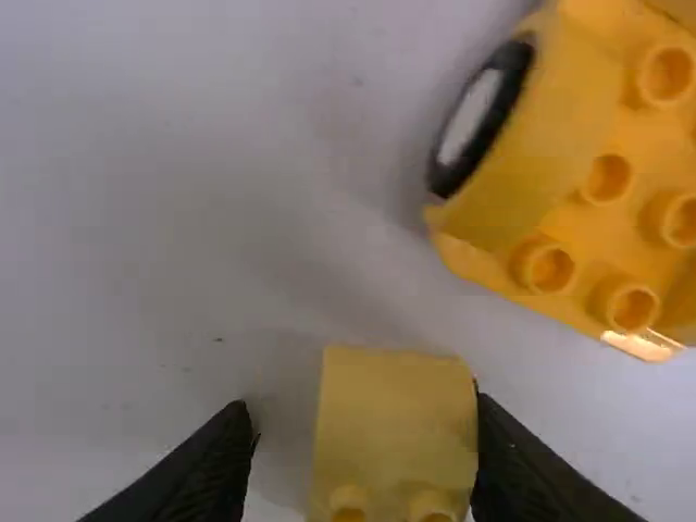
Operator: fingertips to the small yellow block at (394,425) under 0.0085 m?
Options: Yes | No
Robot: No
